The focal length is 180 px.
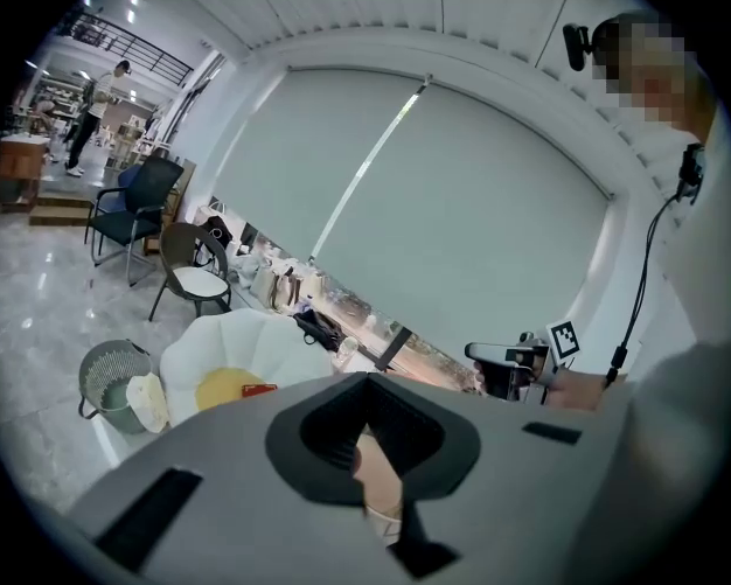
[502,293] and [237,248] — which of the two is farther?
[237,248]

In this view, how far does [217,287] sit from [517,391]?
1.40 m

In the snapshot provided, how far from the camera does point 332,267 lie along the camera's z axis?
1.17m

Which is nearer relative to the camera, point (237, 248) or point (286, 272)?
point (286, 272)

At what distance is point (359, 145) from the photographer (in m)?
1.02

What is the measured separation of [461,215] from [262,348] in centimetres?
136.9

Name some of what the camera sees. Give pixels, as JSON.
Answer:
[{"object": "book", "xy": [258, 390]}]

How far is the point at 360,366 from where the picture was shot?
1154 millimetres

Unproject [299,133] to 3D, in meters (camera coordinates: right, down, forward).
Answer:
(-0.559, -1.337, 1.122)

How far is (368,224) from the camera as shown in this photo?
107.4 centimetres

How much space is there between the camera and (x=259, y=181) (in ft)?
4.12

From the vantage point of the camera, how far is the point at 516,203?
0.82 meters

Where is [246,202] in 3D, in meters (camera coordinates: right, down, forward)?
(-1.071, -0.809, 1.308)

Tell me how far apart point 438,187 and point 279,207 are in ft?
3.81

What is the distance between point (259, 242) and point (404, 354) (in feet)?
5.83

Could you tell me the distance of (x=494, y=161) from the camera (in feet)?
2.70

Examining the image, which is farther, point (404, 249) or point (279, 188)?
point (279, 188)

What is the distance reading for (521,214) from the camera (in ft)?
2.71
